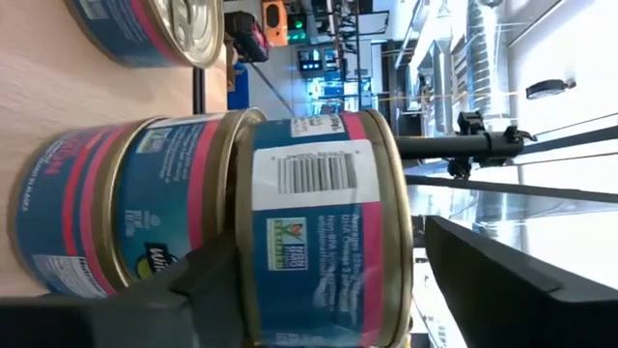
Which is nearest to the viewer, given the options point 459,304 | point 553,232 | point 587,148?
point 459,304

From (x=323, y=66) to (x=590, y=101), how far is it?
3318 mm

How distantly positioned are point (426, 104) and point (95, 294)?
515.7 cm

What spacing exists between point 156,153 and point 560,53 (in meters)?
4.09

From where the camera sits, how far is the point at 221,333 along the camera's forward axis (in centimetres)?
7.3

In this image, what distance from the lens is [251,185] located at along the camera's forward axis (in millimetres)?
91

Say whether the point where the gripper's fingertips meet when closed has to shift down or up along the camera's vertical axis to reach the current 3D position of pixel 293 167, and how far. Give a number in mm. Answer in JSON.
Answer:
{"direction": "up", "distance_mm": 22}

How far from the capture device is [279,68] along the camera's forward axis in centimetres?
405.0

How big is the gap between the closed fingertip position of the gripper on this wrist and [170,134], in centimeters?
7.1

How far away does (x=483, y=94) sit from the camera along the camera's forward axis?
3862mm

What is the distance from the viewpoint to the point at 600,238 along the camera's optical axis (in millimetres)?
2543

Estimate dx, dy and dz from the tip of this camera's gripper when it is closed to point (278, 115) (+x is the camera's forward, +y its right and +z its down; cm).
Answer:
(393.4, -43.0, -81.1)

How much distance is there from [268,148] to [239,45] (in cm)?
224.9

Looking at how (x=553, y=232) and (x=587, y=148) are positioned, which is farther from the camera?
(x=553, y=232)

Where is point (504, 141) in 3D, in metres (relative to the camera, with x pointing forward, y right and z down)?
(0.656, 0.409, -0.075)

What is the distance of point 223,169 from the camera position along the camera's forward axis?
103 millimetres

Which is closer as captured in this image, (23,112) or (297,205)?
(297,205)

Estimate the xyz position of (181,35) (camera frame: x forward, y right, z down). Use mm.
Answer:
(160, -67, -73)

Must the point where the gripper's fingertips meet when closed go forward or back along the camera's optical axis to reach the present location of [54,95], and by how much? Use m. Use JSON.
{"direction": "forward", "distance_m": 0.023}

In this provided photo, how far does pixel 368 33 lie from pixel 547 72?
2417 millimetres

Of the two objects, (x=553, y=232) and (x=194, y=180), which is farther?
(x=553, y=232)

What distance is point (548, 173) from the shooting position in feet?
9.95

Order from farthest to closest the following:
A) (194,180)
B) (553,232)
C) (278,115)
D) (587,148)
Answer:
(278,115)
(553,232)
(587,148)
(194,180)

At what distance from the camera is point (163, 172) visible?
0.352ft

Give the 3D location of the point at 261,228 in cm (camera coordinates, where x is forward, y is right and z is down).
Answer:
(8.6, -1.4, 1.4)

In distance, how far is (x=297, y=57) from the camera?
199.24 inches

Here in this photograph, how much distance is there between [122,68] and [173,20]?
0.05 meters
